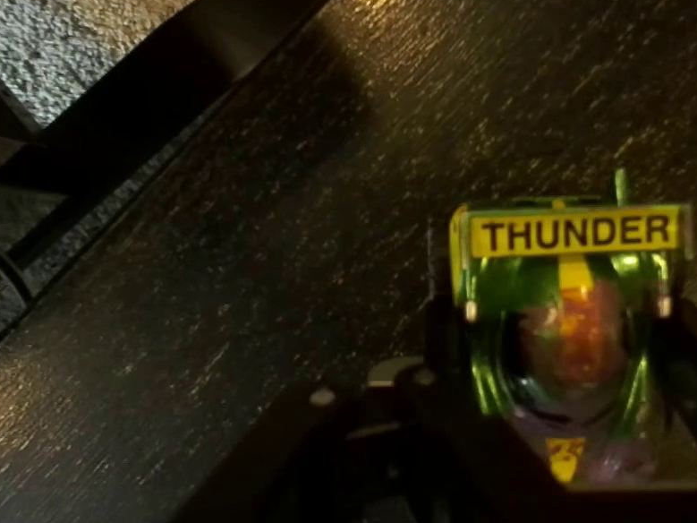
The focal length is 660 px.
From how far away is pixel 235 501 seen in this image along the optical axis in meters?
0.094

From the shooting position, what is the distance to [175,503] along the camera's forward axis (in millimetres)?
237

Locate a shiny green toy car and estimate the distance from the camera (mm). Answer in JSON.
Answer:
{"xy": [566, 269], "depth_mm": 152}

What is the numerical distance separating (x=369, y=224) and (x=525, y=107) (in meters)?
0.066

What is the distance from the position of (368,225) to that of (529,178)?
5.7 cm

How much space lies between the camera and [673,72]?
20.7cm

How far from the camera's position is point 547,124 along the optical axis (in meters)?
0.214

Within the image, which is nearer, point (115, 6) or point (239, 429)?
point (239, 429)

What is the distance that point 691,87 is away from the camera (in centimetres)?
20.6

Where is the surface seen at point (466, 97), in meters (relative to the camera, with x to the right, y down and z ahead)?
(0.040, -0.055, 0.218)

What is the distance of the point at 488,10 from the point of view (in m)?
0.216

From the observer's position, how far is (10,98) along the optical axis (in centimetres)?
58.0

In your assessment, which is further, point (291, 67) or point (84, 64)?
point (84, 64)

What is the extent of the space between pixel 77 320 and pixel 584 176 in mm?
180

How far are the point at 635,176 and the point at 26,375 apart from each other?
0.219 meters

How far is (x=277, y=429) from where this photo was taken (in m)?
0.111

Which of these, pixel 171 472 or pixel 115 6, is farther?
pixel 115 6

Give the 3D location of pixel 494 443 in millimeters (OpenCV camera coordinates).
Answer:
(21, 27, 95)
